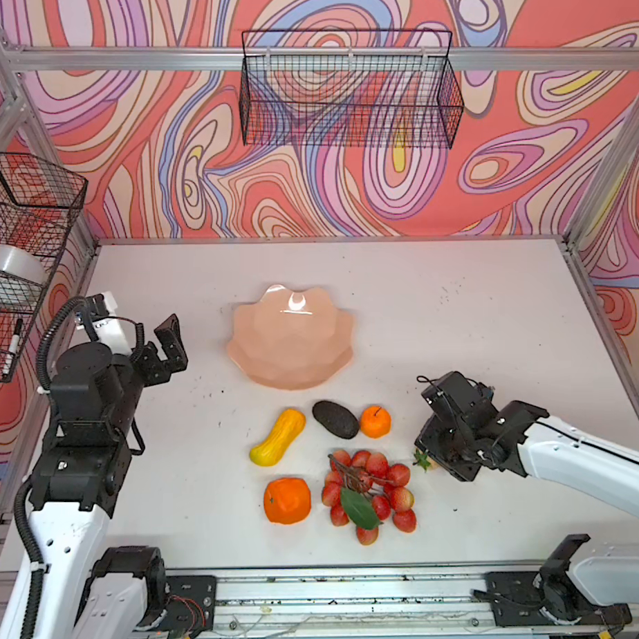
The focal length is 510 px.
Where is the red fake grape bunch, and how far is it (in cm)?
(364, 489), 82.2 cm
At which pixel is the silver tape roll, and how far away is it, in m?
(13, 257), 0.761 m
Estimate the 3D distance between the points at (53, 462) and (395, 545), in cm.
54.2
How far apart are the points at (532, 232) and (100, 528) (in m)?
1.17
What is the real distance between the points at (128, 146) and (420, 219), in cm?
69.0
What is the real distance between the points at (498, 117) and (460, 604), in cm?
89.0
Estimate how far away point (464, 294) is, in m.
1.14
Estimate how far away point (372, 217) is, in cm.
124.0
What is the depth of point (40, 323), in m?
0.77
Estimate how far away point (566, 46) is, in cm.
94.1
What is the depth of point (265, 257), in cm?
125.6
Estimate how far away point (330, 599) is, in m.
0.76
